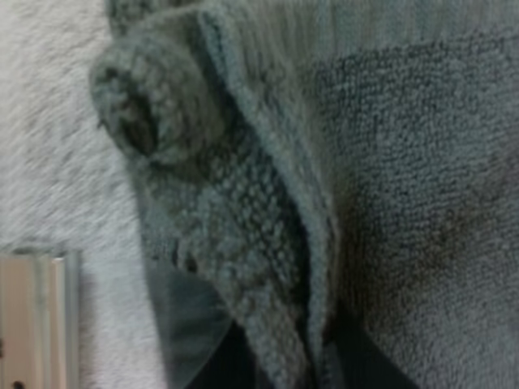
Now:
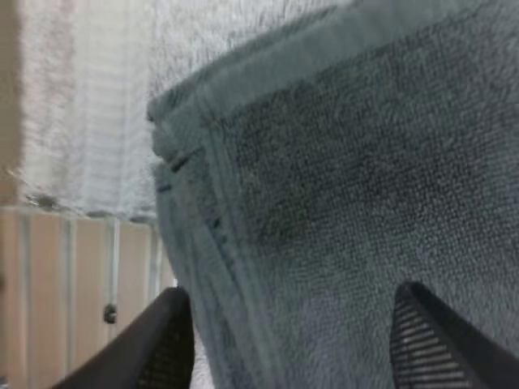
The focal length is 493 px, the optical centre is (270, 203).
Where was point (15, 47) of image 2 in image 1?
out of view
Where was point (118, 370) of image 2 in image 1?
on the gripper
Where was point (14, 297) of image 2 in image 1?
out of view
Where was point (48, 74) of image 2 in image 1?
out of view
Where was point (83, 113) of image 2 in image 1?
out of view
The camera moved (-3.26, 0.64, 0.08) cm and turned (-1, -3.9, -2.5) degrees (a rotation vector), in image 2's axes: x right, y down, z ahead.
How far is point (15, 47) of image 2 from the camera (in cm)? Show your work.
In image 1: out of view, so can't triangulate
Estimated depth ≈ 19.4 cm
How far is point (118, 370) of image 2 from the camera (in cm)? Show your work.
In image 1: it moves with the camera, so can't triangulate
Estimated depth ≈ 7.3 cm
